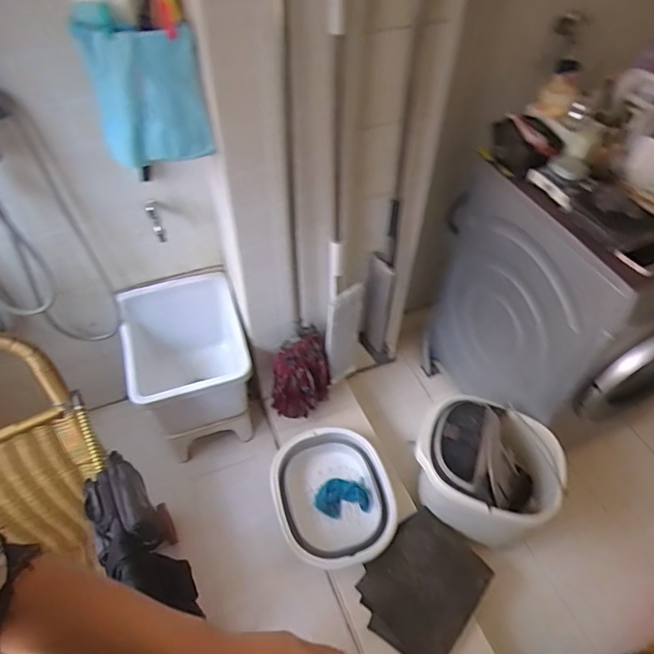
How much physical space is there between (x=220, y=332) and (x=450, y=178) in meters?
0.842

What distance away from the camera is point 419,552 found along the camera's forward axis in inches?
48.50

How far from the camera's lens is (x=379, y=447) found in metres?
1.718

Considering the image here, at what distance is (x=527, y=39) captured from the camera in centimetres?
127.3

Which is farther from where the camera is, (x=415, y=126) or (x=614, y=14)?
(x=614, y=14)

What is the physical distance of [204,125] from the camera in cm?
77.8

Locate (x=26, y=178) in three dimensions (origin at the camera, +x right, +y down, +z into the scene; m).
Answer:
(-0.552, -0.274, 0.884)

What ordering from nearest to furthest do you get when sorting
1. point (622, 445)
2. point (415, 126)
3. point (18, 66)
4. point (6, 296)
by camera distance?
point (18, 66)
point (415, 126)
point (6, 296)
point (622, 445)

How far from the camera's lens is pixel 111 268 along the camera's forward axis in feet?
3.918

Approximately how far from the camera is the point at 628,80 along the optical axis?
3.956ft

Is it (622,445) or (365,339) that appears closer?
(365,339)

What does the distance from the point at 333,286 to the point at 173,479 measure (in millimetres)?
791

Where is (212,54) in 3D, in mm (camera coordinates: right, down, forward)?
(-146, -348, 613)

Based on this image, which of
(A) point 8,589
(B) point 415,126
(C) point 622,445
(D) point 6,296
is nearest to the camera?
(A) point 8,589

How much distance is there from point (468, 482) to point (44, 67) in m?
1.151

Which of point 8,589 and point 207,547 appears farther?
point 207,547

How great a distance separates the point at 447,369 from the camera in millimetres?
1737

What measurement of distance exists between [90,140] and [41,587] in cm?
69.5

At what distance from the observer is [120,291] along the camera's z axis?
1257mm

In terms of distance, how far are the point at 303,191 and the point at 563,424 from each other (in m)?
0.918

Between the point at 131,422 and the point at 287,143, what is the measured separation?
112.3 cm

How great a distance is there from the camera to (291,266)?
3.961 feet

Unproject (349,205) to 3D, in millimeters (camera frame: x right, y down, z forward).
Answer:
(54, -287, 1135)
